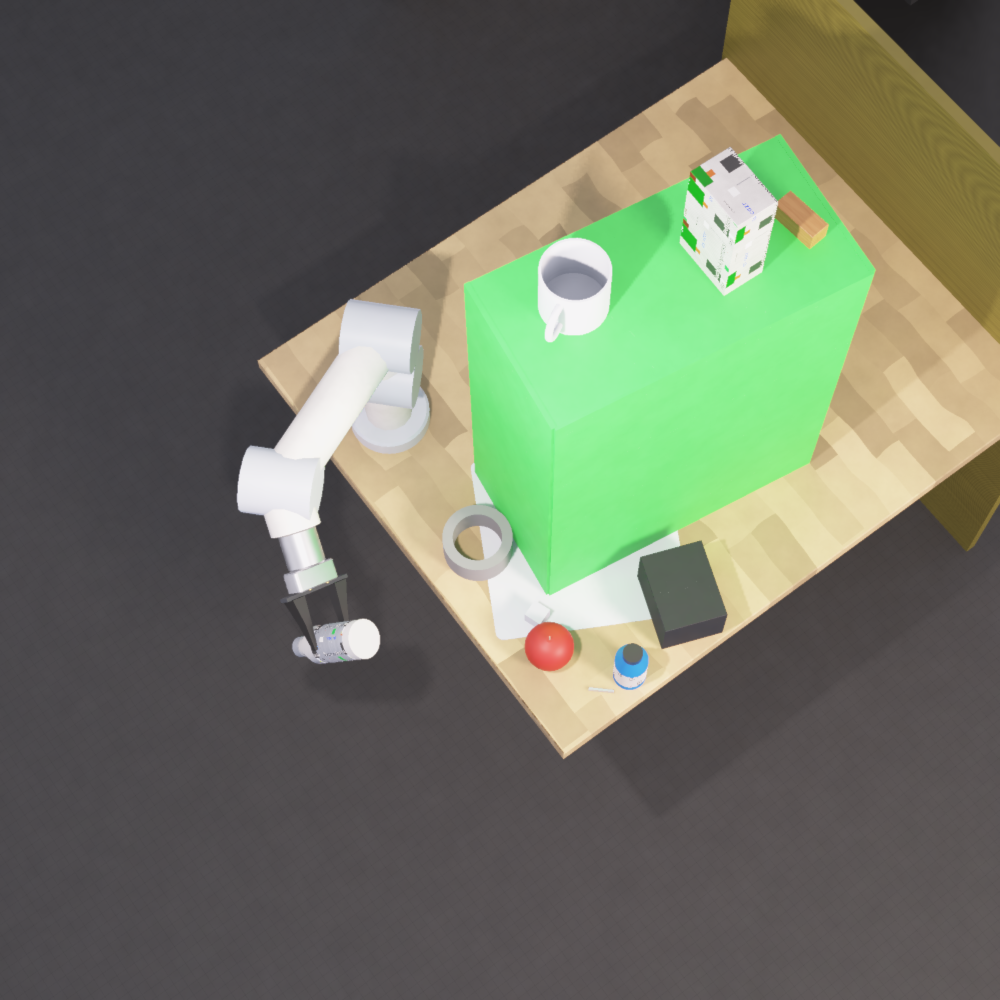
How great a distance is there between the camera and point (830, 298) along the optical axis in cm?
246.8

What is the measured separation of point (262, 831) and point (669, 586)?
103.8cm

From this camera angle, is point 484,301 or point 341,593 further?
point 341,593

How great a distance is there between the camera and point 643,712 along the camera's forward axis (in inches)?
140.22

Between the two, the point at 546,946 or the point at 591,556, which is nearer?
the point at 591,556

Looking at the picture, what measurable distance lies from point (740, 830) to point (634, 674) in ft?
2.541

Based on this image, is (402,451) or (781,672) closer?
(402,451)

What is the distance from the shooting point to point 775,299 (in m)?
2.456

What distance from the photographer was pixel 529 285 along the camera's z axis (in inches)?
97.17

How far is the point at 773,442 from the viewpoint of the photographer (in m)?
2.852

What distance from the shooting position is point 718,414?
2631 millimetres

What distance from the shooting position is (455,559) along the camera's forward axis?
292.1 cm

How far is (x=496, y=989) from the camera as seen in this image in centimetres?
337.0

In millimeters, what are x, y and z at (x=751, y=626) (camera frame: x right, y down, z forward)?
(475, 239, 3624)

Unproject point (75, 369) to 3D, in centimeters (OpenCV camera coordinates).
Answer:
(-85.2, -26.2, 385.0)

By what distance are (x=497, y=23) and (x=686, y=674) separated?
59.80 inches

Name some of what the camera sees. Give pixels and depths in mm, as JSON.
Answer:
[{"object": "bottle", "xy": [630, 666], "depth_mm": 2812}]

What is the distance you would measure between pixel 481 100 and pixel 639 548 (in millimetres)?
1474
